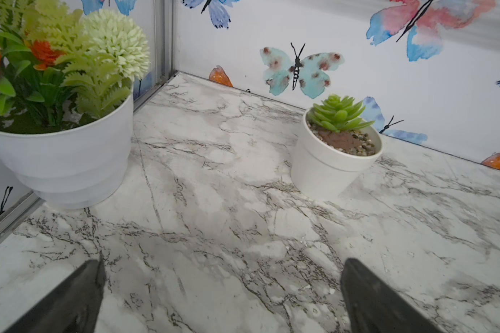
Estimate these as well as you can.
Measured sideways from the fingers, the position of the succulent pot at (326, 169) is 12.2 cm to the right.
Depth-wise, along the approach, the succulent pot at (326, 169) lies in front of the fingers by 16.1 cm.
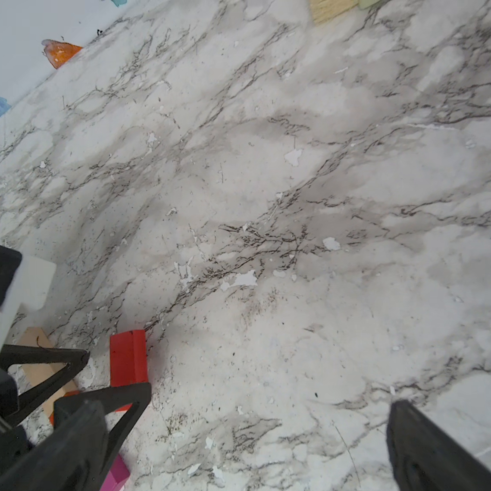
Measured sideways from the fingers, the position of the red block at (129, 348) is 9.7 cm to the left.
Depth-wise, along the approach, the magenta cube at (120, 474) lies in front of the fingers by 7.4 cm.
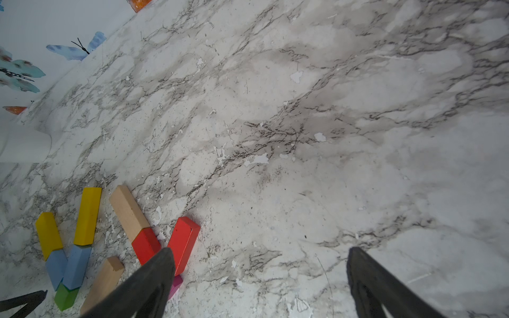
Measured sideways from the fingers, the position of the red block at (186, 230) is 9.0 cm to the left.
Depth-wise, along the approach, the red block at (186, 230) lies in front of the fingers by 10.1 cm.
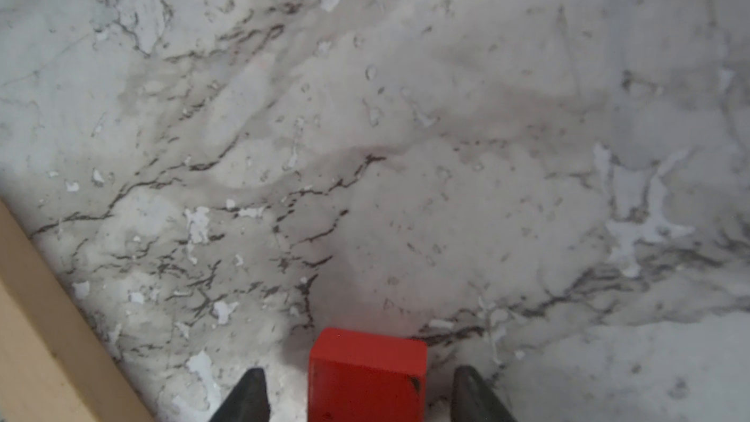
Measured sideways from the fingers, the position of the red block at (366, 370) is 0.4 cm to the right.
